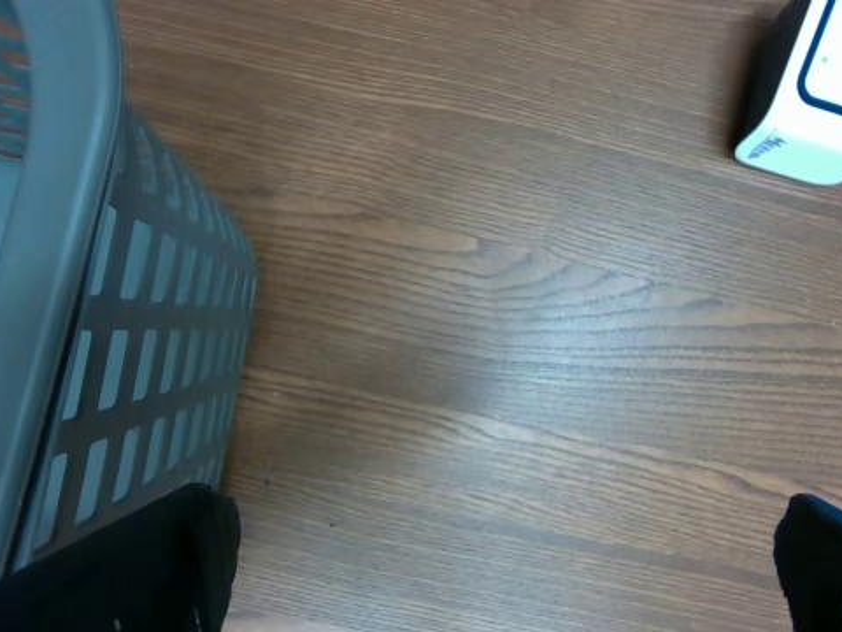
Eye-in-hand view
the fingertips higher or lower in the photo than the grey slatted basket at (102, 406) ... lower
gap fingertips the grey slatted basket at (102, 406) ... 15.2 centimetres
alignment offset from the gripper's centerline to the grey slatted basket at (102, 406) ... left: 12.6 centimetres and down: 3.2 centimetres
